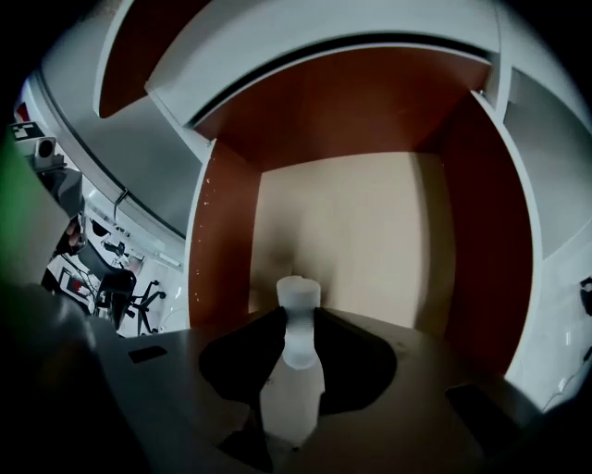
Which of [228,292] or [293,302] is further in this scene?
[228,292]

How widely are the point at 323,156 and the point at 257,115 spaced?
10.6 centimetres

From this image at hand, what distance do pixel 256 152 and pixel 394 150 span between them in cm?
19.2

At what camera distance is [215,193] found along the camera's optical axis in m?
0.148

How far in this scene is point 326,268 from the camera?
178 millimetres

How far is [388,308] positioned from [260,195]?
247 mm

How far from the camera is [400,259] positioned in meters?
0.149

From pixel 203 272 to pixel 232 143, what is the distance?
0.164 metres

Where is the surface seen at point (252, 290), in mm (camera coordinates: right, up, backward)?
(-73, -85, -202)

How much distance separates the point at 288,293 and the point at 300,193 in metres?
0.145

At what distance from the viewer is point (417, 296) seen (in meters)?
0.135

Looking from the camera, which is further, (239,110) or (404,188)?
(404,188)

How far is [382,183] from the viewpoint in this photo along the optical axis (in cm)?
16.8

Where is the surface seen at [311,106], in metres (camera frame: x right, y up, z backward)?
(0.012, 0.126, -0.106)

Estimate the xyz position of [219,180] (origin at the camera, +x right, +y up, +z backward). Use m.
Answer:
(-0.097, 0.066, -0.151)

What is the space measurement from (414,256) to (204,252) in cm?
24.7

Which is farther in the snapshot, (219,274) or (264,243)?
(264,243)

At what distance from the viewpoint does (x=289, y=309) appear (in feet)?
0.350

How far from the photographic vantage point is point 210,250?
14.2 cm

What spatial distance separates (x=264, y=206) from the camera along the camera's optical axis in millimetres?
214

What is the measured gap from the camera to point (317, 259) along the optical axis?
0.182 meters
